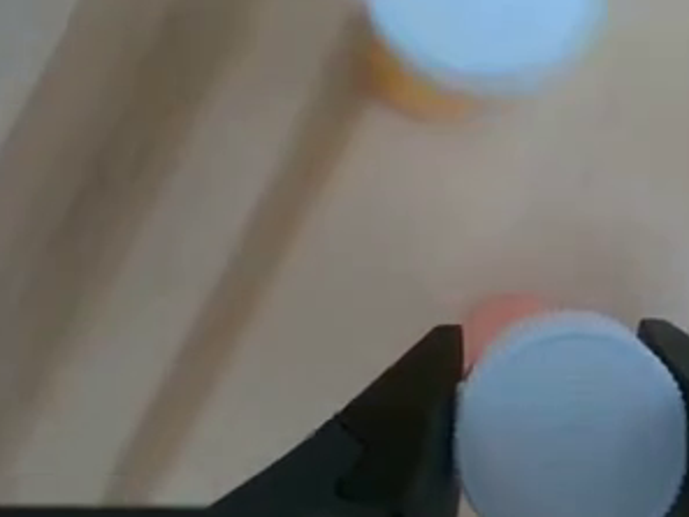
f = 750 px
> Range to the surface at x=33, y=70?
The surface at x=33, y=70 sits about 14.0 cm away.
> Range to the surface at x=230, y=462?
The surface at x=230, y=462 sits about 14.4 cm away.
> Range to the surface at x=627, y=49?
The surface at x=627, y=49 sits about 13.6 cm away.
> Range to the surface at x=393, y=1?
The surface at x=393, y=1 sits about 7.7 cm away.
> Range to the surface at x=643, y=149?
The surface at x=643, y=149 sits about 13.7 cm away.
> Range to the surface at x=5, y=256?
The surface at x=5, y=256 sits about 14.3 cm away.
